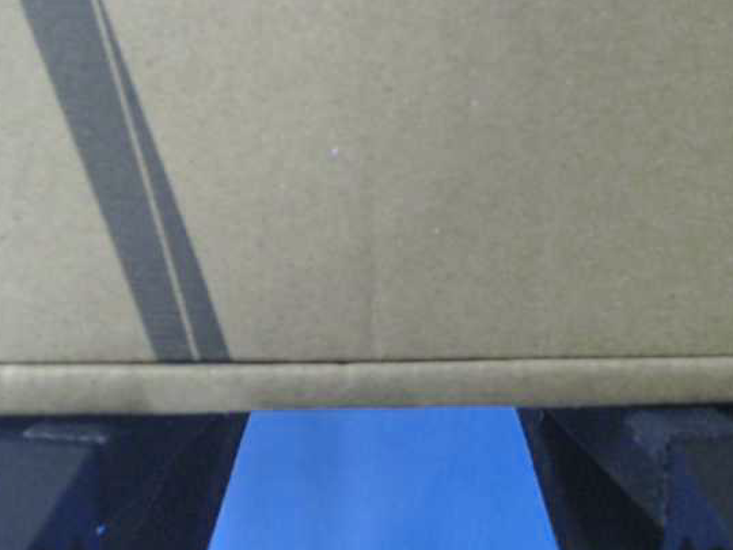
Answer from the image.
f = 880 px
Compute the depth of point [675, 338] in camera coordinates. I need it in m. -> 0.095
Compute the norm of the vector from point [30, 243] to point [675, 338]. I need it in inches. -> 2.7
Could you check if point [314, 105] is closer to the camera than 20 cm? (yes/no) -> yes
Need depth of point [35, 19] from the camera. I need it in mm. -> 80
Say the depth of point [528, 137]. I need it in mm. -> 85
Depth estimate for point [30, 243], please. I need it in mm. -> 89
